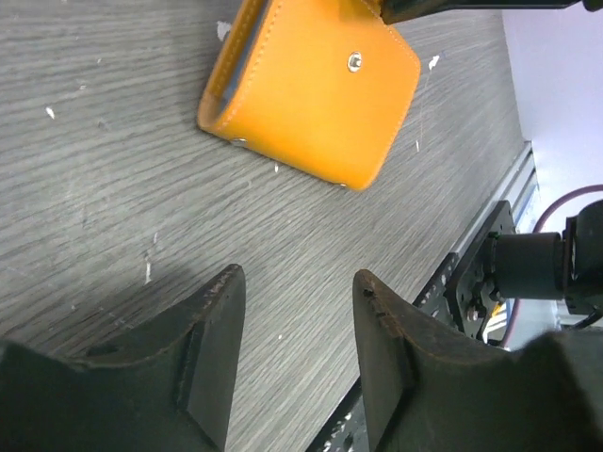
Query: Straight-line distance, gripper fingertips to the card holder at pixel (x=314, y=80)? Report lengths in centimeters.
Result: ~8.0 cm
